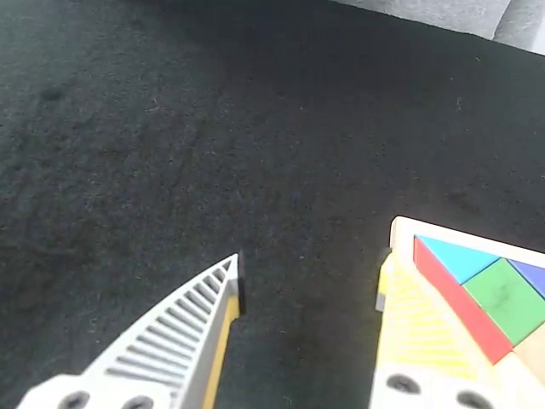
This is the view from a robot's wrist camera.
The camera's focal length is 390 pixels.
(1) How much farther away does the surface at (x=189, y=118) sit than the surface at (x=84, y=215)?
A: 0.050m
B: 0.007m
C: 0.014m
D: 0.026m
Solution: A
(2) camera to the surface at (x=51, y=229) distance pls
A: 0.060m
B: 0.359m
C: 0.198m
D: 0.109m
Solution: C
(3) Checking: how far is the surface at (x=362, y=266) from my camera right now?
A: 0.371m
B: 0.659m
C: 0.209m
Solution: C
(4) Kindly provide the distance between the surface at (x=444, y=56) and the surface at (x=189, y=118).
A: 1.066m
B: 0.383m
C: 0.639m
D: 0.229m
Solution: D
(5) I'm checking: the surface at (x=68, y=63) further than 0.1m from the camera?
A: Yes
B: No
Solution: A
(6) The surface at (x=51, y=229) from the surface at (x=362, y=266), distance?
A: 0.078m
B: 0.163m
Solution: B
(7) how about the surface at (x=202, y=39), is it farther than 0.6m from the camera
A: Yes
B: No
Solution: B
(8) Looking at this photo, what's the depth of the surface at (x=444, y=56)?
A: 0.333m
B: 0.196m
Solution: A
